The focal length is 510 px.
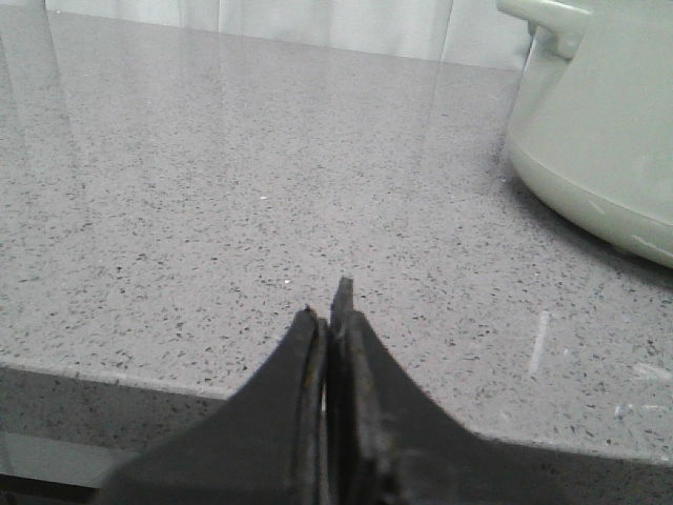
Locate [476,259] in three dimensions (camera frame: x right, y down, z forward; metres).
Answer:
(0.075, 0.016, 0.277)

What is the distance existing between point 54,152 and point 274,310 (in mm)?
217

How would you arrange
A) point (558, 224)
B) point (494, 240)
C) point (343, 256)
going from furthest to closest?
point (558, 224)
point (494, 240)
point (343, 256)

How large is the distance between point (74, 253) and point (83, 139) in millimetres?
149

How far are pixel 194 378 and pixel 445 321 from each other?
0.109 meters

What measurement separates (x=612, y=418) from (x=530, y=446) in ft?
0.125

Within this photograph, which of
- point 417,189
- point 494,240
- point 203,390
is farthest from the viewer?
point 417,189

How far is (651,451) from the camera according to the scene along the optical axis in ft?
0.587

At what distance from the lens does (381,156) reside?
397 mm

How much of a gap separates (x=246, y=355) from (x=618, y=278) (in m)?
0.201

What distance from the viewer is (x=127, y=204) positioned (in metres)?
0.292

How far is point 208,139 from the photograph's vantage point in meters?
0.391

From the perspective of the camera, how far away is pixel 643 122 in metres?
0.250

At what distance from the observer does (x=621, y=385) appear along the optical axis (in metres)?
0.206

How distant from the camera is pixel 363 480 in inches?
2.67

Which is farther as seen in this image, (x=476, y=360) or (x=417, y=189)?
(x=417, y=189)

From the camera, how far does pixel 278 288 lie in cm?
23.8

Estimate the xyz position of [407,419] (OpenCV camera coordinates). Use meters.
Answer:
(0.010, 0.027, 0.073)

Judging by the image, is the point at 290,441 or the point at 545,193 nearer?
the point at 290,441

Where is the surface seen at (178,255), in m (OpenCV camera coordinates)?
(-0.078, 0.013, 0.253)

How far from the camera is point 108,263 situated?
242 mm

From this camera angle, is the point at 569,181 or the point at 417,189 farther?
the point at 417,189

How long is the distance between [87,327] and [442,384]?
14.0 centimetres
